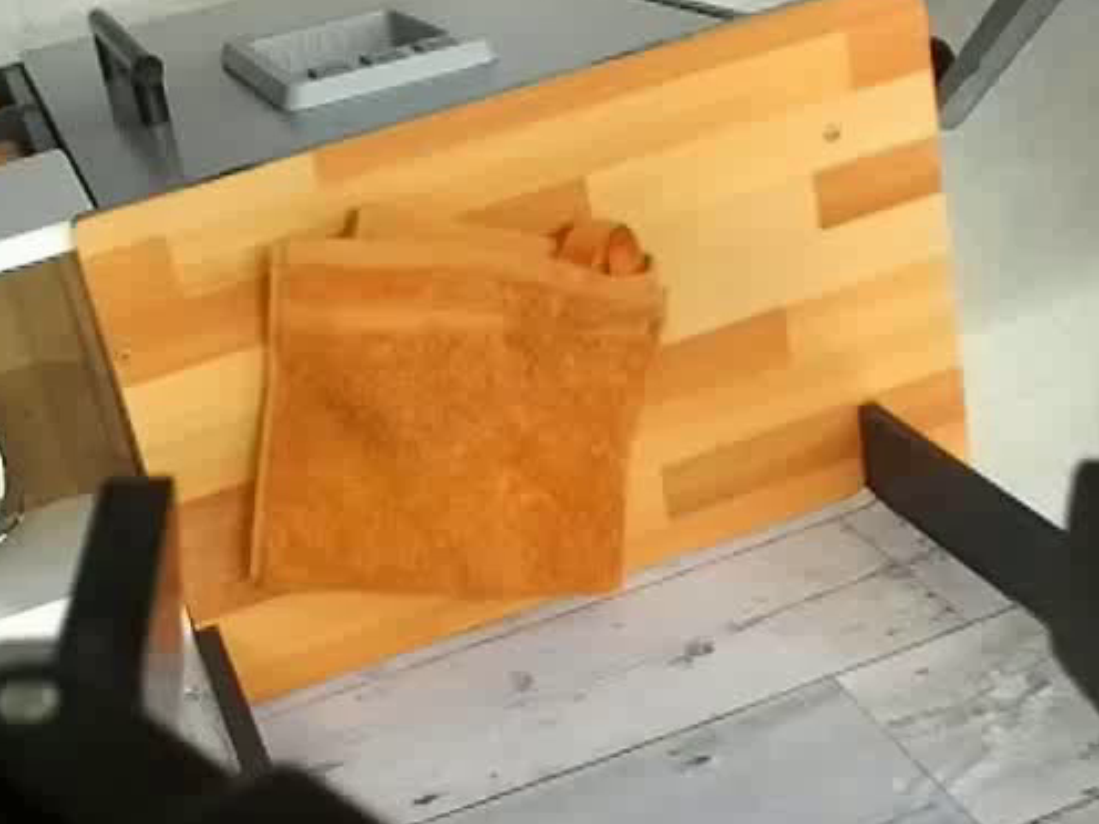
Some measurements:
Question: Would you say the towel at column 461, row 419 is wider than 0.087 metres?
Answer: yes

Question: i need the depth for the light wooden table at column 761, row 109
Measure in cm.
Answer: 73.2 centimetres

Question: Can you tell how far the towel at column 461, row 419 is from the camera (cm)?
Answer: 73.0 centimetres

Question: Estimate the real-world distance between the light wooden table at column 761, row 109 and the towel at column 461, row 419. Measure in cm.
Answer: 19.4 centimetres

